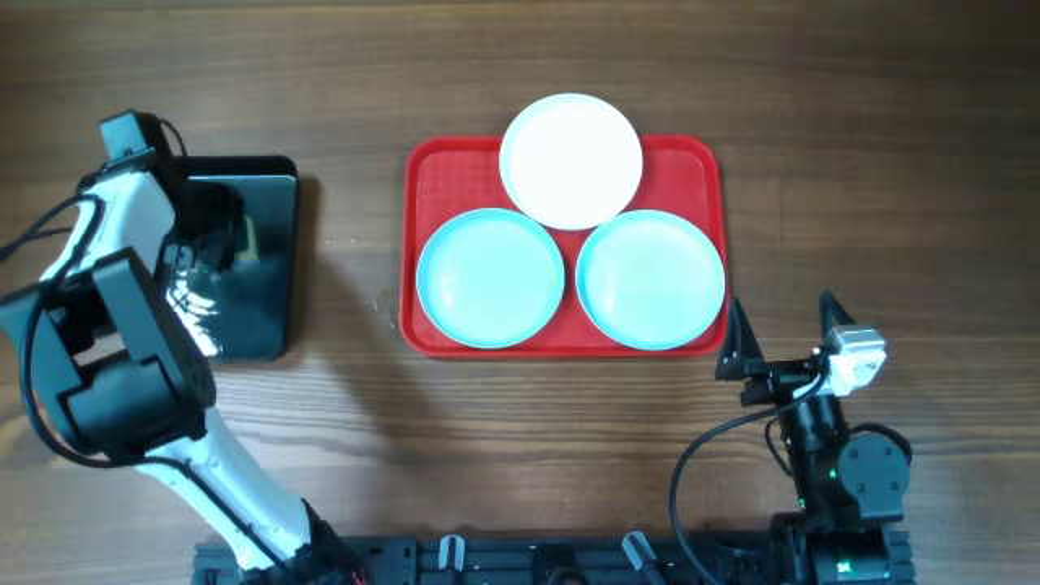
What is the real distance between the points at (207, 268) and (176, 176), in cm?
16.1
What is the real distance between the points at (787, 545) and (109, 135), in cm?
75.1
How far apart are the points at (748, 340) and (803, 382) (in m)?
0.06
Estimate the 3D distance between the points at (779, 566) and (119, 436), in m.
0.58
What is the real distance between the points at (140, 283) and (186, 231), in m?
0.30
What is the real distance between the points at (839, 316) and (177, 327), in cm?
59.0
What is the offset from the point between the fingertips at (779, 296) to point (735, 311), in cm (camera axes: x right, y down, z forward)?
-5.0, 1.4, -2.0
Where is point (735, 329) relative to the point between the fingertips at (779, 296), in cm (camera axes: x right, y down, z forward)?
-4.7, 3.2, -1.1
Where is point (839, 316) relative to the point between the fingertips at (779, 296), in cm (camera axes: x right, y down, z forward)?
5.4, 1.9, -1.5
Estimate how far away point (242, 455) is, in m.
0.62
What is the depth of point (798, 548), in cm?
64.3
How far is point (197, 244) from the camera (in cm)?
82.1
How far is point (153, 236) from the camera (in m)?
0.62
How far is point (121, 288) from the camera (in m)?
0.49
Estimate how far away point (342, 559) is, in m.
0.72
